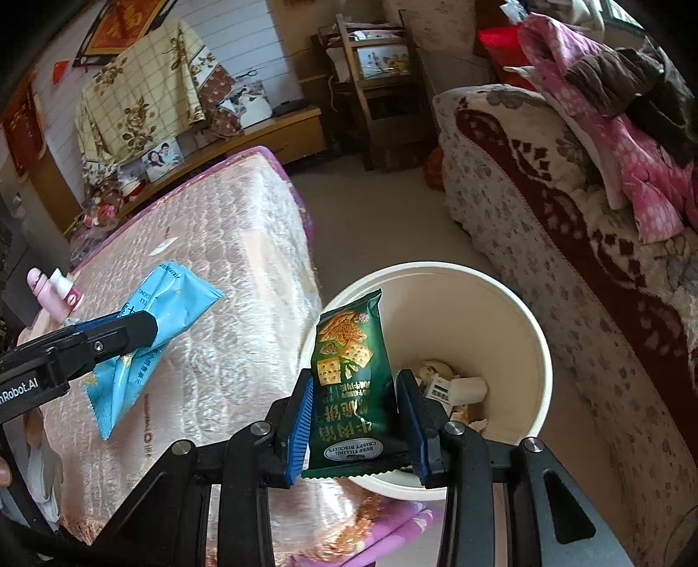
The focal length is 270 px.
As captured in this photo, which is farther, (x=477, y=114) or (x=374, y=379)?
(x=477, y=114)

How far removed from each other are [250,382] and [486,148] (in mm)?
622

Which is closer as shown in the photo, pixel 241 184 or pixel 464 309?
pixel 464 309

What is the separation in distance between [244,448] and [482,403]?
1.364 feet

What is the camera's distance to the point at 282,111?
124.5 cm

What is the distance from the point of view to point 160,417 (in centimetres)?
17.5

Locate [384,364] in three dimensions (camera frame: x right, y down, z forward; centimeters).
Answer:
(1.4, 2.4, 11.6)

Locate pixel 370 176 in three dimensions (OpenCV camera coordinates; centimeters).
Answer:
(9.8, -70.2, 129.7)

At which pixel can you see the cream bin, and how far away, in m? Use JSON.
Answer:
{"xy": [502, 314], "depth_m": 0.290}

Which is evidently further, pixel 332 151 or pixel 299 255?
pixel 332 151

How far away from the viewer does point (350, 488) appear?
221mm

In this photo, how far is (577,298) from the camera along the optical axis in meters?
0.374

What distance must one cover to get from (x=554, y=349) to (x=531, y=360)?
16.87 inches

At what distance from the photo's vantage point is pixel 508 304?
10.80 inches

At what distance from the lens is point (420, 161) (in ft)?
4.073

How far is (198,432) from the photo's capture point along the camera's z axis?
0.530 ft

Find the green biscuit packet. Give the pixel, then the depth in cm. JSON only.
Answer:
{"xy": [349, 375], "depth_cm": 10.7}

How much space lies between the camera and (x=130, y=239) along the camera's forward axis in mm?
487

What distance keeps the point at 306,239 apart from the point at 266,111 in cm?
123.0
